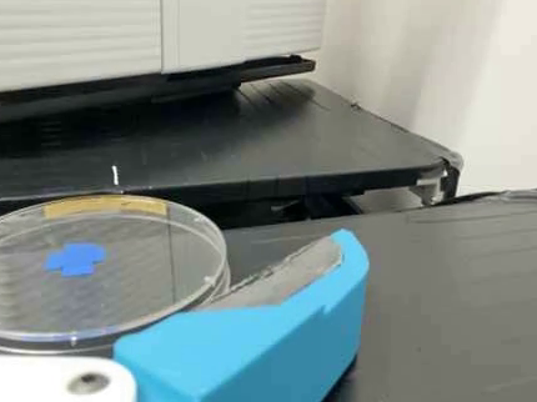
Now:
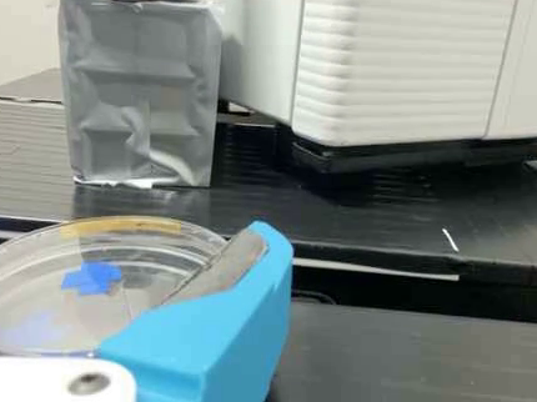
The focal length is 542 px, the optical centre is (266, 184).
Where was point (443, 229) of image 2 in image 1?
[114, 166]
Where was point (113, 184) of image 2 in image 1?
out of view
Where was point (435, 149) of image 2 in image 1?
[111, 88]
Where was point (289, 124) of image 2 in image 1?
out of view
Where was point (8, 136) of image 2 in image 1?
out of view
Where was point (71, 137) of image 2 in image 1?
out of view
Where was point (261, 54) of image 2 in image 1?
out of view
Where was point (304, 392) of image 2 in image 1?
out of view
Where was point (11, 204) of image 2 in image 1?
out of view
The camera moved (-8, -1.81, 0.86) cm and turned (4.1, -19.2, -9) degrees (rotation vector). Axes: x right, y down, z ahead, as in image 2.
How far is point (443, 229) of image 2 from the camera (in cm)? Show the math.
In image 1: (114, 166)
Lens distortion: small
With the camera's turn undone = (114, 166) rotated by (-4.1, 19.2, 9) degrees = (300, 196)
Parallax in x = 300 − 443 = -143 px
Pixels from centre = 300 − 266 = 34 px
Depth = (focal length × move right − pixels from centre × move ahead) ÷ parallax = (542 × (-8) − 34 × 0.86) ÷ (-143) = (-4336 − 29.24) ÷ (-143) = -4365.24 ÷ (-143) = 30.5 cm
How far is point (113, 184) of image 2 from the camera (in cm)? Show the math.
In image 1: out of view, so can't triangulate
Depth by eye ≈ 35.0 cm
